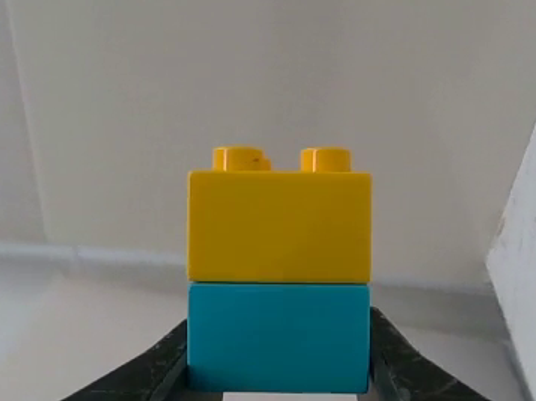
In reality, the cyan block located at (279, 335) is 2 cm wide.
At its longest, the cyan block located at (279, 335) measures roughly 3 cm.
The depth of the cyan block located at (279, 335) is 10 cm.
